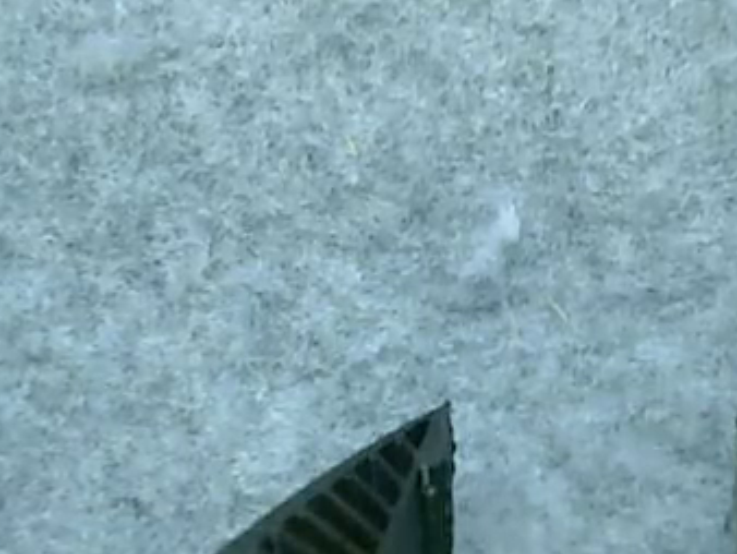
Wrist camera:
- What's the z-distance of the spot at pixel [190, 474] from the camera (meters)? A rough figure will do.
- About 0.15 meters.
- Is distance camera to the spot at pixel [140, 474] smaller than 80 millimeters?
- Nope.
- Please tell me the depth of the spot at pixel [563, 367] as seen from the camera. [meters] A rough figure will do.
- About 0.13 meters.
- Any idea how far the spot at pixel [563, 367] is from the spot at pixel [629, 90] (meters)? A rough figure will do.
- About 0.04 meters.
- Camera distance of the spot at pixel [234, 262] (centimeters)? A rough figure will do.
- About 15 centimeters.
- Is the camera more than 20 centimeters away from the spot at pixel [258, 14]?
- Nope.
